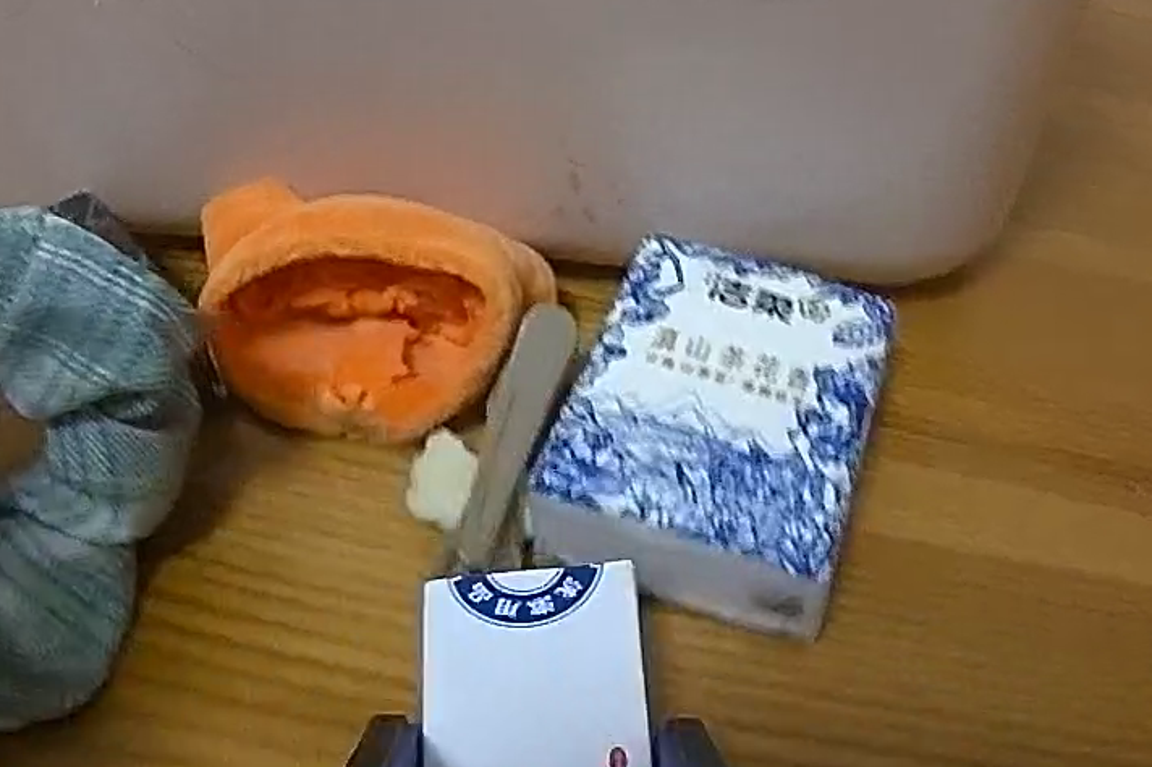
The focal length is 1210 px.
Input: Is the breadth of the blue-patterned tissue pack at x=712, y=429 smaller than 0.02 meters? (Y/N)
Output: N
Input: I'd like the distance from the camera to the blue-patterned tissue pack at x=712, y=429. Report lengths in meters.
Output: Approximately 0.189 meters.
